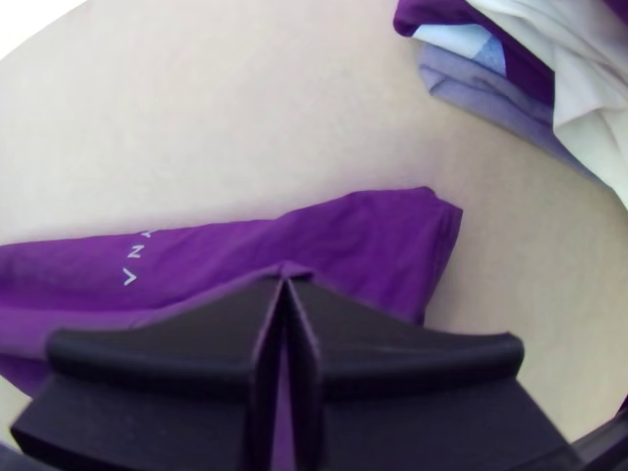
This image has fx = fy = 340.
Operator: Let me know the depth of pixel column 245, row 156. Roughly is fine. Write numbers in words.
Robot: twenty centimetres
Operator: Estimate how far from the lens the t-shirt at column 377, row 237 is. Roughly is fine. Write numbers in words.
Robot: sixteen centimetres
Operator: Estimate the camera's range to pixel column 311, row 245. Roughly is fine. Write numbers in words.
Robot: sixteen centimetres
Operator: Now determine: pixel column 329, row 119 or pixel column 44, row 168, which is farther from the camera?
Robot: pixel column 44, row 168
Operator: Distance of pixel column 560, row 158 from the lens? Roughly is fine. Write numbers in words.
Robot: seventeen centimetres
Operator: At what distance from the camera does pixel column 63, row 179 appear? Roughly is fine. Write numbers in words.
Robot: twenty-three centimetres
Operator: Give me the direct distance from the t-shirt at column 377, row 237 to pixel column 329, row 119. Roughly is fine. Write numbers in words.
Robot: eight centimetres
